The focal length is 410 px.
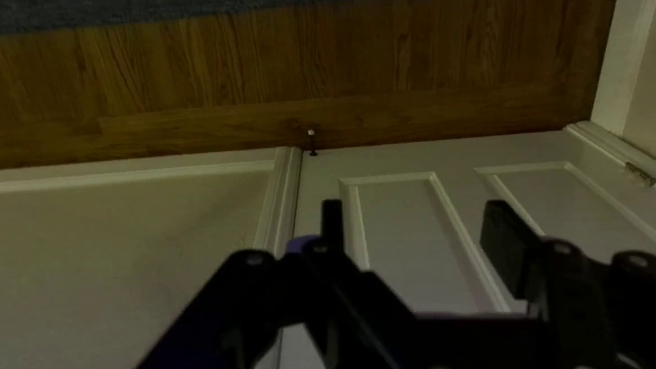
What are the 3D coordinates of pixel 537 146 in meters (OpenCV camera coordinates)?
(0.626, -0.112, 1.220)

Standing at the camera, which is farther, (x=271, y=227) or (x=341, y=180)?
(x=341, y=180)

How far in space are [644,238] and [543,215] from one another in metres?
0.182

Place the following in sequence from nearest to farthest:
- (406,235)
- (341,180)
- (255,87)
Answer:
1. (406,235)
2. (341,180)
3. (255,87)

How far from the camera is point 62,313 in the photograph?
0.745 metres

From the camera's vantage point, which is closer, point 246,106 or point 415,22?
point 415,22

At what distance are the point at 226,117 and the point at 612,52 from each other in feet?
3.812

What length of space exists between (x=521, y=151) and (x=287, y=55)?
73.5cm

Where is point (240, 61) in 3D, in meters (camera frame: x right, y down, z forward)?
(-0.251, -0.354, 1.208)

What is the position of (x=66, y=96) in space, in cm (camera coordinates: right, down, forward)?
(-77.0, -26.0, 125.0)

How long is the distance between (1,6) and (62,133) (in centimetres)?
36.2

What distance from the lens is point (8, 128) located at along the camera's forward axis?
129.5cm

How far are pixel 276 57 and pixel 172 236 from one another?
586mm

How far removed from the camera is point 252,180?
1.160 m

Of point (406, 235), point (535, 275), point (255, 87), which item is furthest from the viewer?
point (255, 87)

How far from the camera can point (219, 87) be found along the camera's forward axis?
4.082 feet

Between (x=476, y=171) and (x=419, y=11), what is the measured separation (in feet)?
1.553

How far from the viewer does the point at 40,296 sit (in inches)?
31.22

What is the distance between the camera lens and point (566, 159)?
1.124m

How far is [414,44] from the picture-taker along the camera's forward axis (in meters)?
1.195

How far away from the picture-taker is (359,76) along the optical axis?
1.233m

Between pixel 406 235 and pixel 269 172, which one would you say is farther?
pixel 269 172

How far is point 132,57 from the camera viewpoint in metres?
1.200
